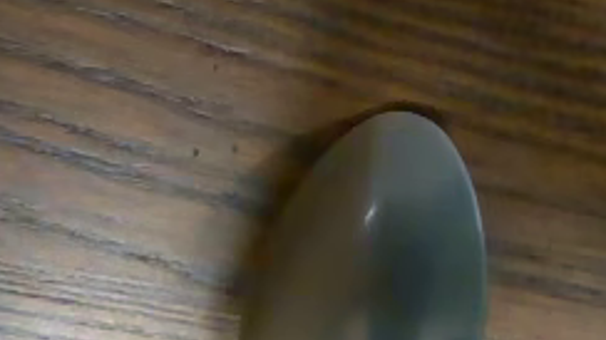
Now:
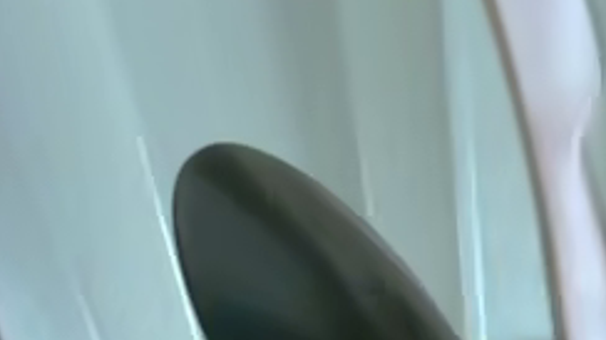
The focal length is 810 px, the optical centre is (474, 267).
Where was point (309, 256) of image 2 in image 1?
moved
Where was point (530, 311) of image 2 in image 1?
out of view
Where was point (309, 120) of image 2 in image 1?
out of view
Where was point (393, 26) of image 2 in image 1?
out of view
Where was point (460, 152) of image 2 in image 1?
out of view
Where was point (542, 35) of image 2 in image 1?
out of view
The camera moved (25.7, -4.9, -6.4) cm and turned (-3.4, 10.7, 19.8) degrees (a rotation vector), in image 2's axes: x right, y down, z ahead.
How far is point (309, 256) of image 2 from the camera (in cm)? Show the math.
In image 1: it moved, so can't triangulate
Depth ≈ 7.7 cm
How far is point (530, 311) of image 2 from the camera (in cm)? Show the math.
In image 1: out of view, so can't triangulate
Depth ≈ 24.0 cm
